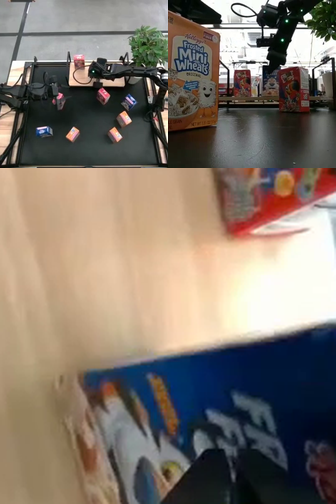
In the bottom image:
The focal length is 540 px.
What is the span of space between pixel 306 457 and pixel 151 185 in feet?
0.47

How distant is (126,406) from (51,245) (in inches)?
2.72

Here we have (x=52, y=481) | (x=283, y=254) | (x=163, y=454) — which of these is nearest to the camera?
(x=163, y=454)

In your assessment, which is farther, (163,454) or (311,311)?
(311,311)

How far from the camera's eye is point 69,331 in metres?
0.19

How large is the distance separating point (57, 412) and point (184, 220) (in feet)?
0.29

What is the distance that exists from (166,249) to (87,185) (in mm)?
36

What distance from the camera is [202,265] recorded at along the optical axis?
21.9 cm

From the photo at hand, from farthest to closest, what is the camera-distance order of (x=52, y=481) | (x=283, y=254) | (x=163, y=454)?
(x=283, y=254) > (x=52, y=481) > (x=163, y=454)

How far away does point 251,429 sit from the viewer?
108 mm

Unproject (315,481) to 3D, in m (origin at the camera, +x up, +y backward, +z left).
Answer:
(-0.027, -0.097, -0.027)

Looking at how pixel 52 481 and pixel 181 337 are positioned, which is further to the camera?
pixel 181 337

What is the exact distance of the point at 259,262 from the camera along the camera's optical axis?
232 millimetres

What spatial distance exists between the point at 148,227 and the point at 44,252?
0.04 metres

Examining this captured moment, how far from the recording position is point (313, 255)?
24.7 centimetres

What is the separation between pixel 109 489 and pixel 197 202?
0.386 ft

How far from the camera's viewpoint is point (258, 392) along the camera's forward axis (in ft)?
0.34

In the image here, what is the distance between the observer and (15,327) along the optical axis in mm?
181

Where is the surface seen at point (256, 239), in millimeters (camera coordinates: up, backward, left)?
(40, -233, -38)

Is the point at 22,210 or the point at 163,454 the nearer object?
the point at 163,454

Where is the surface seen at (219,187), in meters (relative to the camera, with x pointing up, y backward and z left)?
(0.059, -0.224, -0.021)

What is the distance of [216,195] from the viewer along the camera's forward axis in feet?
0.74

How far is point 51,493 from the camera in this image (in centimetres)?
17.8
